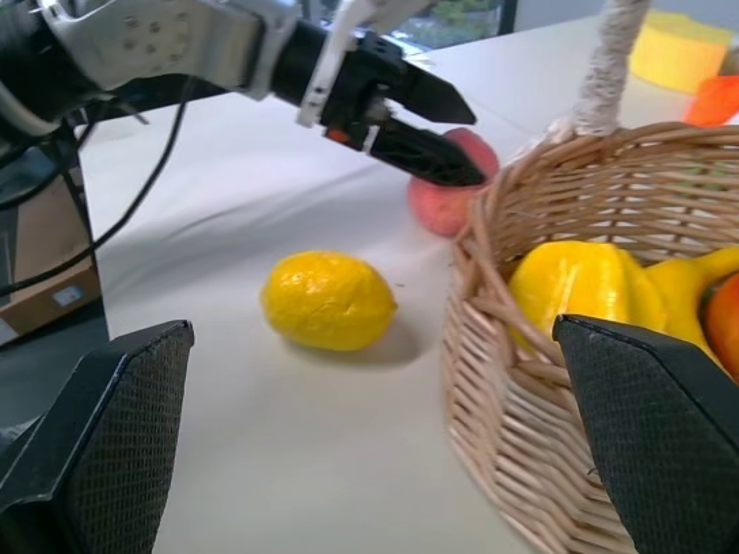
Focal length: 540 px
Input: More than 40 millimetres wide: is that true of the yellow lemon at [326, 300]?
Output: yep
